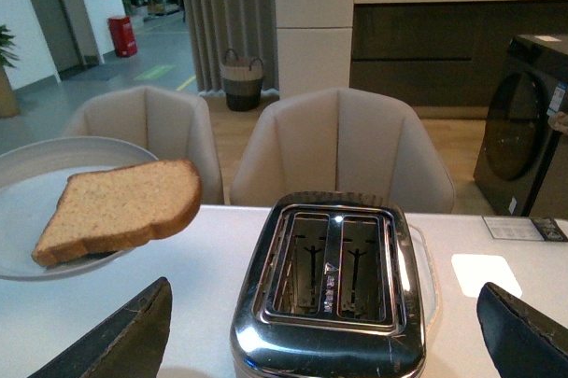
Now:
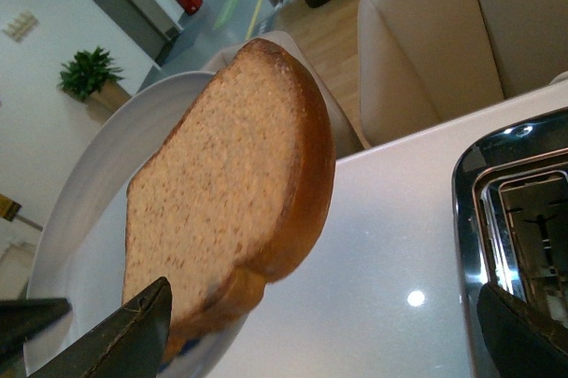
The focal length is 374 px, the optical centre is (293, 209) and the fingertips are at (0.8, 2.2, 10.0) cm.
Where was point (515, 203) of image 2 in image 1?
[301, 231]
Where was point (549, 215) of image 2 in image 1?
[318, 247]
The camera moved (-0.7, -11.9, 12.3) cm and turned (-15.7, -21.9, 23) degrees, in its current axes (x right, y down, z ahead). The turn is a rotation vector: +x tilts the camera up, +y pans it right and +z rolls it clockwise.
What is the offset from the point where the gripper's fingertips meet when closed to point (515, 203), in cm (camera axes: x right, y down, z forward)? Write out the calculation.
Match in image 1: (301, 231)
Lens distortion: small
With the camera's turn undone = (301, 231) rotated by (15.7, 21.9, -23) degrees = (439, 89)
Disparity in y = 89 - 203 = -114 px
Pixels from centre = 89 - 209 = -120 px
Depth = (focal length * move down - pixels from centre * move ahead) / disparity = (374 * (-11.9) - (-120) * 12.3) / (-114) = (-4450.6 - (-1476)) / (-114) = -2974.6 / (-114) = 26.1 cm
Right of the camera ≈ 15.7 cm
Down from the camera ≈ -0.4 cm
From the fingertips = (right, down, depth) - fingertips = (15.7, -0.4, 26.1) - (0.8, 2.2, 10.0) = (14.9, -2.6, 16.1) cm
Between the fingers? no
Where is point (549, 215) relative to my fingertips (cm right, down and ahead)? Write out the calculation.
Match in image 1: (318, 247)
Lens distortion: small
With the camera's turn undone = (318, 247) rotated by (15.7, 21.9, -23) degrees = (465, 98)
Disparity in y = 98 - 215 = -117 px
Pixels from centre = 98 - 209 = -111 px
Depth = (focal length * move down - pixels from centre * move ahead) / disparity = (374 * (-11.9) - (-111) * 12.3) / (-117) = (-4450.6 - (-1365.3)) / (-117) = -3085.3 / (-117) = 26.4 cm
Right of the camera ≈ 18.4 cm
Down from the camera ≈ 0.4 cm
From the fingertips = (right, down, depth) - fingertips = (18.4, 0.4, 26.4) - (0.8, 2.2, 10.0) = (17.6, -1.8, 16.4) cm
Between the fingers? no
